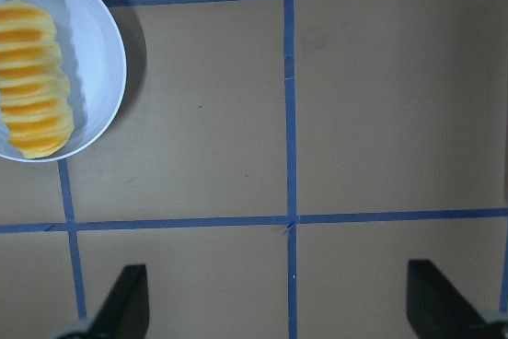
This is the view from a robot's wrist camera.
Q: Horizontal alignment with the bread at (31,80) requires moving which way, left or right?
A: left
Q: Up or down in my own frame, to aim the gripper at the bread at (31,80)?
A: up
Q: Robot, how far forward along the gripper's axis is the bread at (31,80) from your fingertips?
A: around 24.6 centimeters
